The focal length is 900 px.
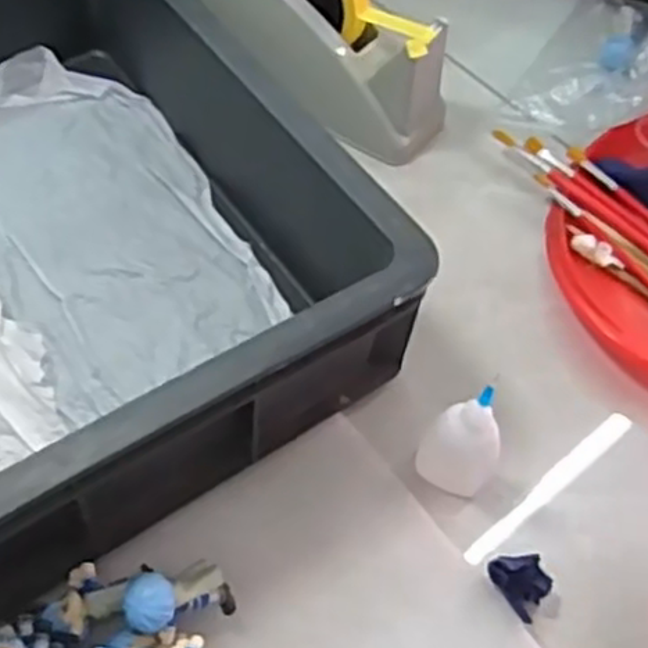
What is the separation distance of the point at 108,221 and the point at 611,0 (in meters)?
0.481

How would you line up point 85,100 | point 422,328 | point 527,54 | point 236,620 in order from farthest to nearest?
1. point 527,54
2. point 85,100
3. point 422,328
4. point 236,620

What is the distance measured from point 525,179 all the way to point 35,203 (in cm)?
36.1

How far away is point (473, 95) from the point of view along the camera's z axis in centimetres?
74.1

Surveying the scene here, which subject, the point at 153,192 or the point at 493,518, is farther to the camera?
the point at 153,192

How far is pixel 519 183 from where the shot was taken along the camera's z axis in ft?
2.251

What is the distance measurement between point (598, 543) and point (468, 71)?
406 millimetres

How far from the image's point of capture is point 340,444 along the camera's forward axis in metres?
0.551

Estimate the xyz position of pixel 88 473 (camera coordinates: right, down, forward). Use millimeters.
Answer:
(-111, 70, 417)

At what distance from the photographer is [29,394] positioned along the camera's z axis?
1.789ft

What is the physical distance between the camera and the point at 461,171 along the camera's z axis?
0.697 meters

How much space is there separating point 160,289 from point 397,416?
0.582ft

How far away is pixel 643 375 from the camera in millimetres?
609

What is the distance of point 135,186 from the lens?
0.648m

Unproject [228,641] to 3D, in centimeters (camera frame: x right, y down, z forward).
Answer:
(-5.2, 17.0, 48.6)

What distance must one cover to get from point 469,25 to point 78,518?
0.550 meters

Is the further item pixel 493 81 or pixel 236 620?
pixel 493 81

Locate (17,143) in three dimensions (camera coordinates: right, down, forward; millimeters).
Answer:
(-232, -137, 662)

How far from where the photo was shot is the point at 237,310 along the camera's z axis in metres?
0.591

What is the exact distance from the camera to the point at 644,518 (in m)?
0.519

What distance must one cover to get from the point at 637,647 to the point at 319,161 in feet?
1.035

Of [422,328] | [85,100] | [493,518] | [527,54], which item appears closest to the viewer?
[493,518]

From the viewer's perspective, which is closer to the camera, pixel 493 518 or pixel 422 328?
pixel 493 518
